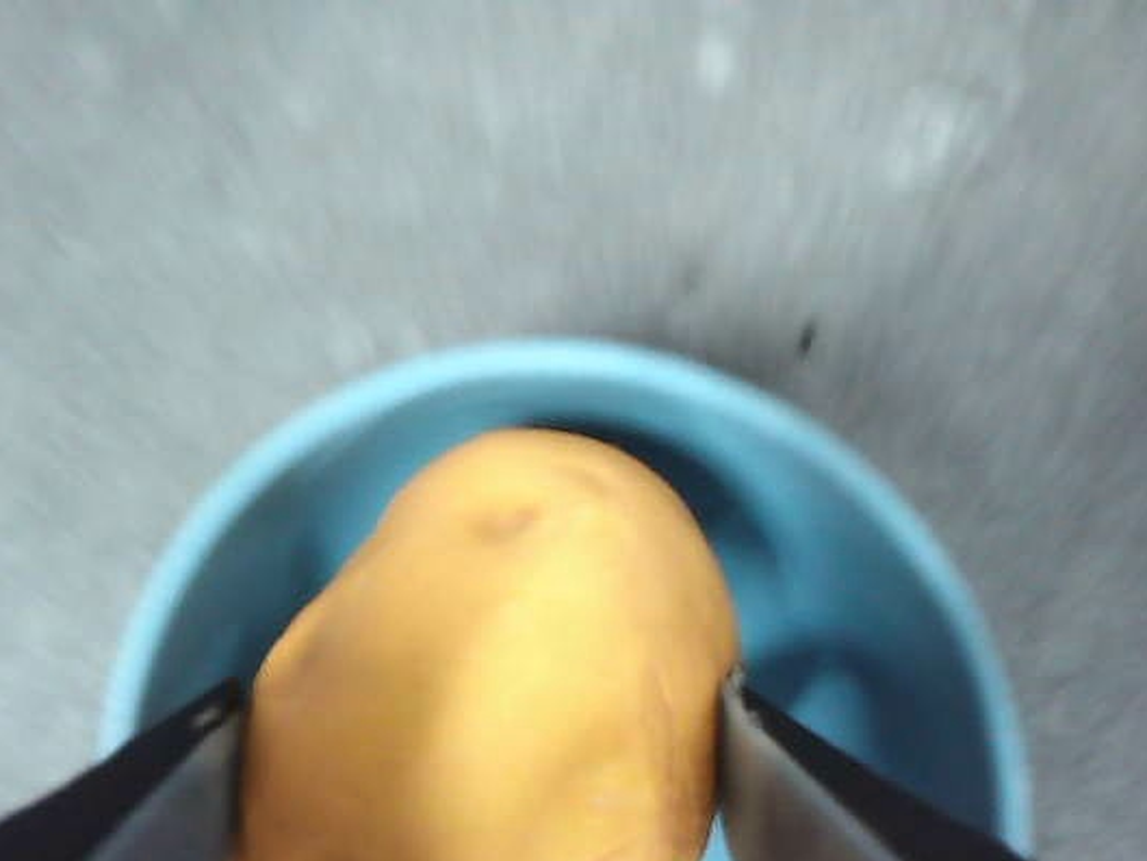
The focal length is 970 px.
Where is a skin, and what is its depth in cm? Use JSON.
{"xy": [480, 747], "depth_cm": 10.1}
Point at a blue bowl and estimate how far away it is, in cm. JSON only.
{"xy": [866, 638], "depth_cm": 14.9}
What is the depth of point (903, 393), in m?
0.180
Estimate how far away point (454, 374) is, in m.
0.133
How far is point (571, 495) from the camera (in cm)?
12.0
